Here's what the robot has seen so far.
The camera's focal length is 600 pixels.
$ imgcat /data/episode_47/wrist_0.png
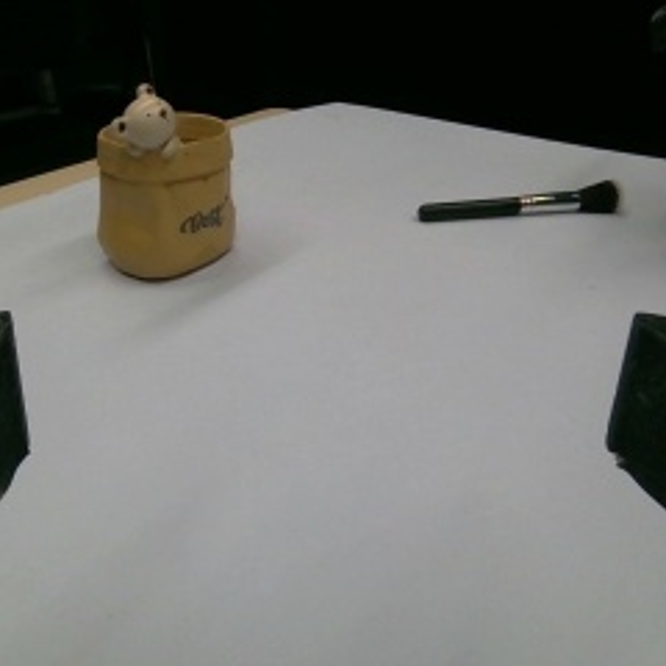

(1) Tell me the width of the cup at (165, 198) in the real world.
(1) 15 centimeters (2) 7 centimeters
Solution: 2
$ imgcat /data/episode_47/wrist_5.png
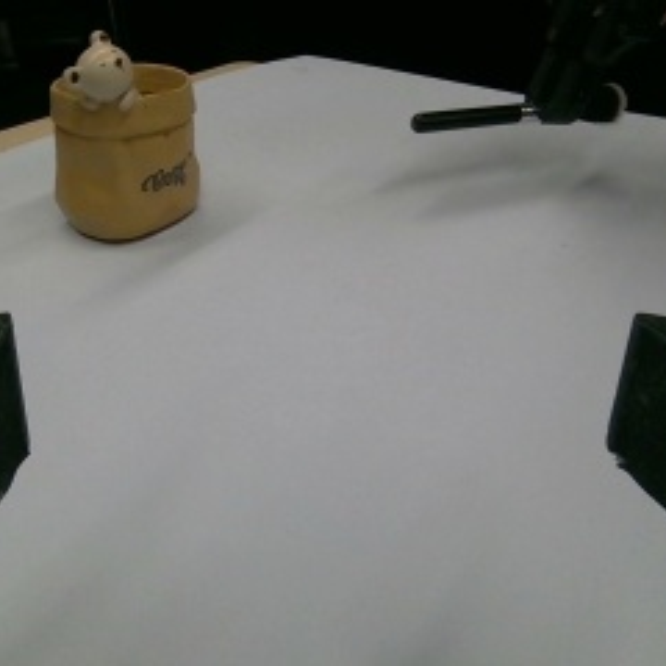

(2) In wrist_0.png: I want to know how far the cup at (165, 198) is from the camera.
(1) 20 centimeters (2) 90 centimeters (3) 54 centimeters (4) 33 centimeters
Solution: 4
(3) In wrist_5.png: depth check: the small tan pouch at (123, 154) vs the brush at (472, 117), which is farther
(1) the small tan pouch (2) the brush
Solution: 2
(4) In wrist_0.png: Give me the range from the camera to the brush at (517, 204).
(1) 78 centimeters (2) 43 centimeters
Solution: 2
